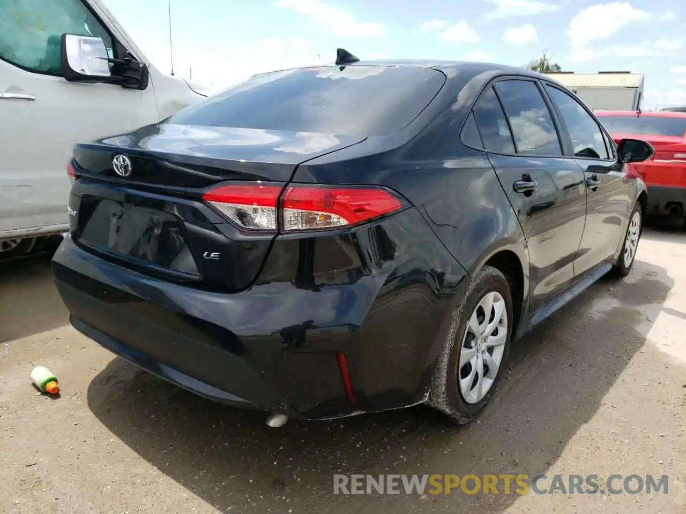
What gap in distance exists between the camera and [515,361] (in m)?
3.22

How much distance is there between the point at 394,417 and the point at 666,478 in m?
1.14

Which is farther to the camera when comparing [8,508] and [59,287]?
[59,287]

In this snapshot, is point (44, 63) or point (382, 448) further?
point (44, 63)

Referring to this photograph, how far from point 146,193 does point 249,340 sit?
67 cm

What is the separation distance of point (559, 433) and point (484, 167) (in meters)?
1.26

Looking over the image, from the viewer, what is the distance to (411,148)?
2.04 metres

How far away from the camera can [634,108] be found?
27.5 meters

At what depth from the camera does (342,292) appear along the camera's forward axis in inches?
69.7

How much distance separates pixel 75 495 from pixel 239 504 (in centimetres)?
60

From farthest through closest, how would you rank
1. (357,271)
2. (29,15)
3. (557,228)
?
(29,15) > (557,228) > (357,271)

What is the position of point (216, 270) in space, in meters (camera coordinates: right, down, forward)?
(-0.42, 0.04, 1.83)

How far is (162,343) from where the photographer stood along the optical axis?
6.49 feet

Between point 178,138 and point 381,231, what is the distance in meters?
0.92

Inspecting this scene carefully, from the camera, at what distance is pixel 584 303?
13.8ft

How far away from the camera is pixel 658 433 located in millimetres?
2553

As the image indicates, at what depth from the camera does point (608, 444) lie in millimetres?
2451

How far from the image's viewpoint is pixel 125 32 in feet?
13.1

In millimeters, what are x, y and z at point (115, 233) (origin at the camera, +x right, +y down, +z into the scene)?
(-885, -93, 2148)

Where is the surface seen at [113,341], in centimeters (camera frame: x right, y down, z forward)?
(-92, 34, 221)

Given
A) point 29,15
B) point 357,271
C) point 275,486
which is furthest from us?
point 29,15

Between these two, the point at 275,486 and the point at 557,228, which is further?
the point at 557,228

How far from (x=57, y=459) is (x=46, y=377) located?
596mm
